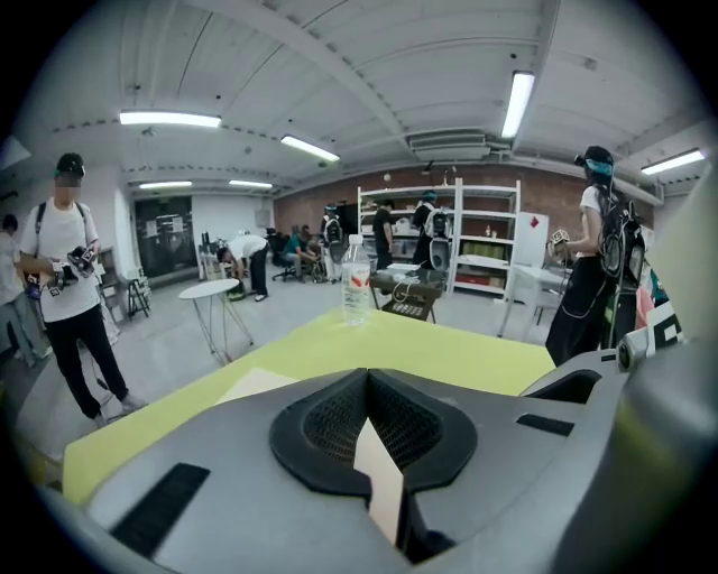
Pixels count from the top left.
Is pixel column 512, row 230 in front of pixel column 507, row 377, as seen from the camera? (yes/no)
No
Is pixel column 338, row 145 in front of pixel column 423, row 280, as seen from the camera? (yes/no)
No
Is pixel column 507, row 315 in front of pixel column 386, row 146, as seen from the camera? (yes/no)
Yes
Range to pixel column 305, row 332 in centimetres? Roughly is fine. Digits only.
40
